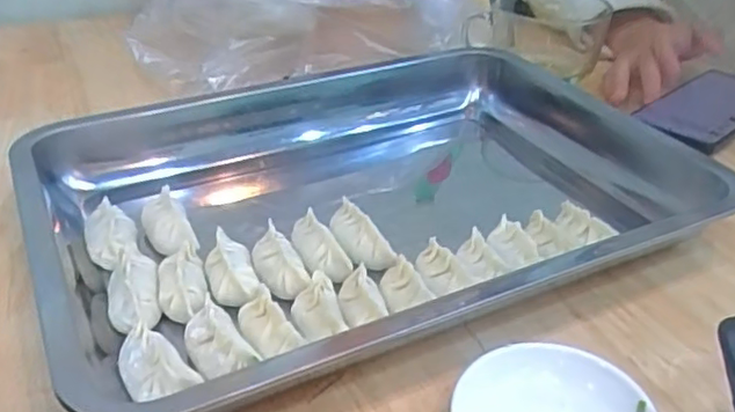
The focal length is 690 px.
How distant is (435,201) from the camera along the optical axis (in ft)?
2.490

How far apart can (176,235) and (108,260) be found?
0.041 meters

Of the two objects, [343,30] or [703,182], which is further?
[343,30]

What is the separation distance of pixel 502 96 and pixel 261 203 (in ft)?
0.833

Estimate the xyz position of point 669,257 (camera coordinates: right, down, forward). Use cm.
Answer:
(18.5, 3.2, 41.7)

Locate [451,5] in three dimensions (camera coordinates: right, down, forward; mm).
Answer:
(76, -182, 625)

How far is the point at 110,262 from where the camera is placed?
40.5 centimetres

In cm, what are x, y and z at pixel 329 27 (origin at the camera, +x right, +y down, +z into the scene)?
(-3.2, -15.5, 60.0)

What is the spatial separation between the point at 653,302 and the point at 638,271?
0.089 ft

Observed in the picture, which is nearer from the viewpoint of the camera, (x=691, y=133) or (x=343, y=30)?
(x=691, y=133)

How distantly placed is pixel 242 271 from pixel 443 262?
0.367ft

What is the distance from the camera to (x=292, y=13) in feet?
1.888

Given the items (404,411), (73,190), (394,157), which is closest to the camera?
(404,411)

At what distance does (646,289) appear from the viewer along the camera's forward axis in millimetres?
399

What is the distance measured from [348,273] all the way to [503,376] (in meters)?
0.114

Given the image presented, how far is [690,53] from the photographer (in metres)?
0.617

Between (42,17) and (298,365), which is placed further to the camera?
(42,17)

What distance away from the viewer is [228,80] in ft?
1.897

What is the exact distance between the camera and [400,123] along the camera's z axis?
56.8cm

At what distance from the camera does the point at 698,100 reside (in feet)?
1.928

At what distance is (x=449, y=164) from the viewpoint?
2.392ft

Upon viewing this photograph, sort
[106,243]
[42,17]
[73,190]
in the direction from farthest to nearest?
[42,17] → [73,190] → [106,243]

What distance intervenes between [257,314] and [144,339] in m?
0.055
